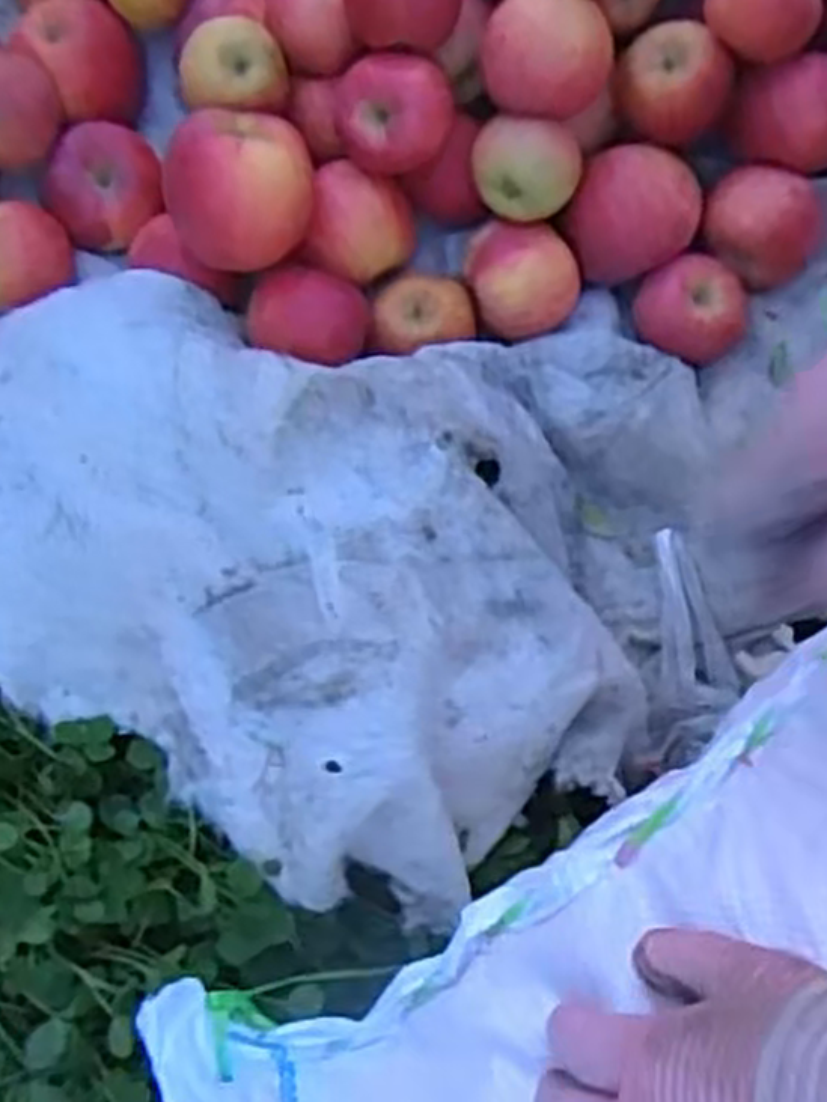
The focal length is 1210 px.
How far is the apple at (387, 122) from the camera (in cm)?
68.0
